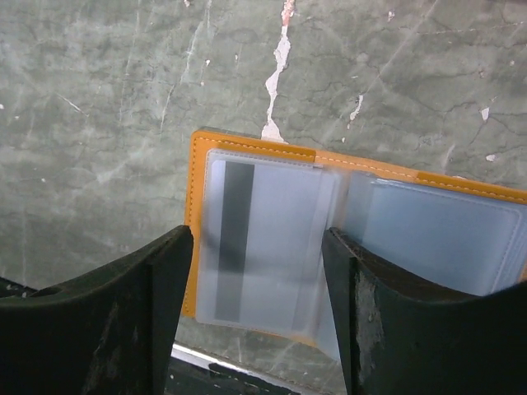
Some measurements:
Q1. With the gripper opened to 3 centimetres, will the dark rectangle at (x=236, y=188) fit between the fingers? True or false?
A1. True.

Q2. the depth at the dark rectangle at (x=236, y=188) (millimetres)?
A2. 151

